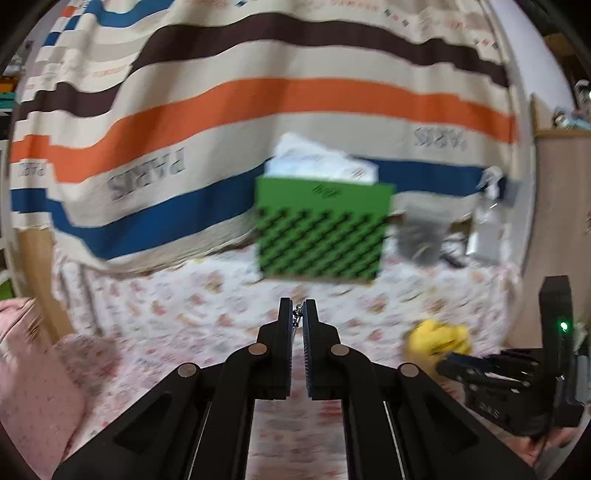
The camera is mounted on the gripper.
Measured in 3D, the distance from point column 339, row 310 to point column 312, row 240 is 0.131 meters.
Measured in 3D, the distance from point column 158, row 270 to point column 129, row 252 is 0.059 meters.
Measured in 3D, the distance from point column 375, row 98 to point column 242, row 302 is 0.407 meters.
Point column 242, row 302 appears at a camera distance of 0.340 meters.
